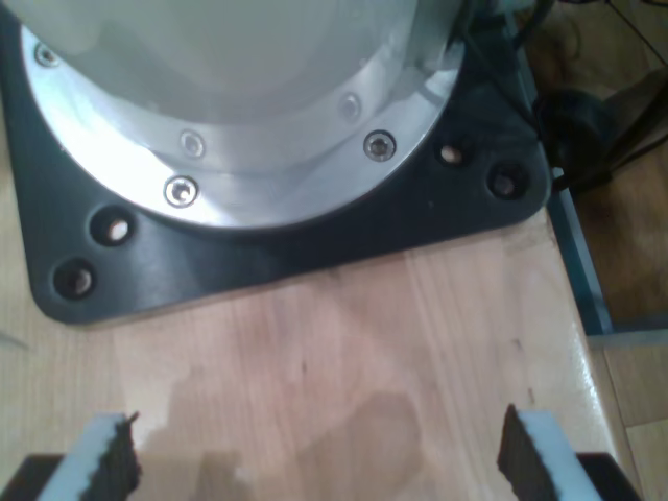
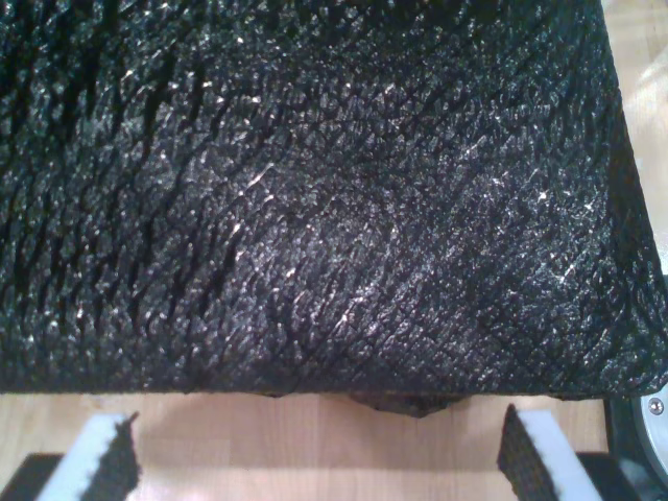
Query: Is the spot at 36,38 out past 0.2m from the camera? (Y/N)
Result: Y
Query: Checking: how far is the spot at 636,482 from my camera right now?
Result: About 0.324m
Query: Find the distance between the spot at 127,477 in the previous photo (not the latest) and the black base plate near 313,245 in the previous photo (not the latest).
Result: About 0.072m
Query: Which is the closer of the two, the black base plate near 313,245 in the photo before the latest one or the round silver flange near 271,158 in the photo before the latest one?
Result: The round silver flange
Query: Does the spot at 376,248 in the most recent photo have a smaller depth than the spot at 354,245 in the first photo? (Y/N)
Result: N
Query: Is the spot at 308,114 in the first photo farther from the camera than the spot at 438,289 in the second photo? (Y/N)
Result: N
